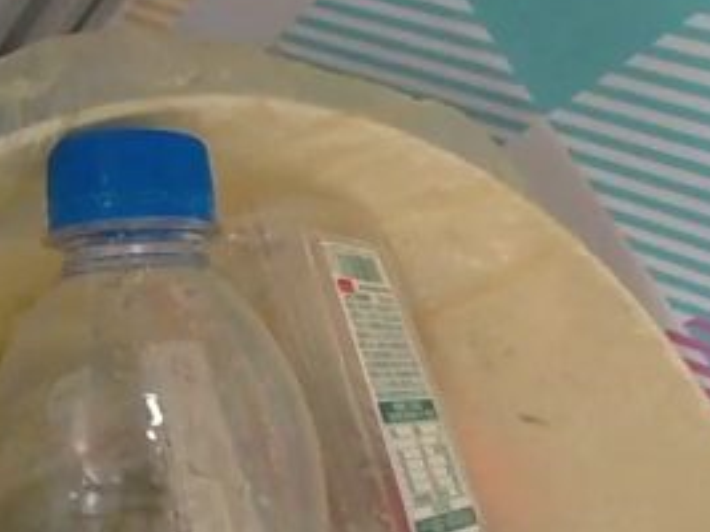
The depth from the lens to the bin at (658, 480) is 28.3 centimetres.
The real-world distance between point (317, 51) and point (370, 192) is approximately 16.7 centimetres.
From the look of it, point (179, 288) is 19.1 centimetres from the camera.
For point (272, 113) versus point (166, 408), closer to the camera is point (166, 408).
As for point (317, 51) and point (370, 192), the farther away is point (317, 51).
